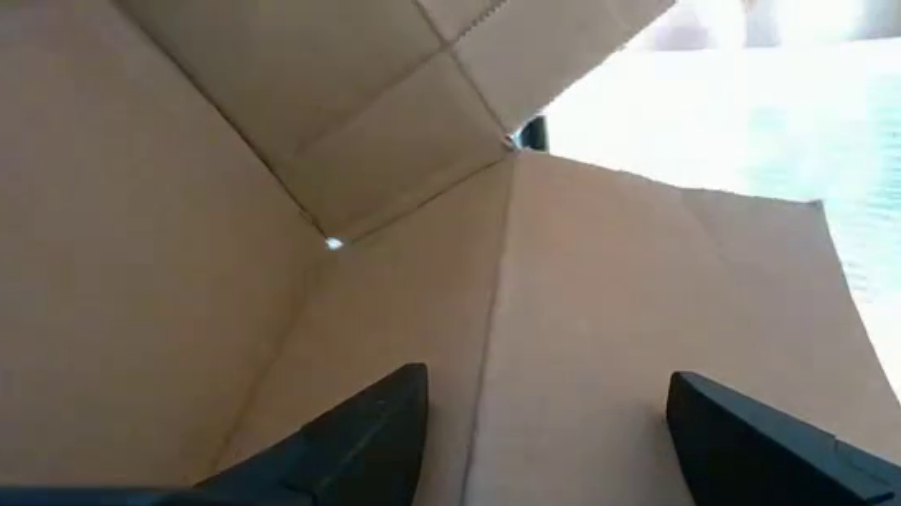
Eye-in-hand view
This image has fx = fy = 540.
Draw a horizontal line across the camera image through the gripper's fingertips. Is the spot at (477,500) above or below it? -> Below.
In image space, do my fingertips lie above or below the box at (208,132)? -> Below.
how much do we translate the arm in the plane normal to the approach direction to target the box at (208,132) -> 103 millimetres left, then 48 millimetres up.
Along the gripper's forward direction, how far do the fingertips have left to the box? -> Around 79 millimetres.
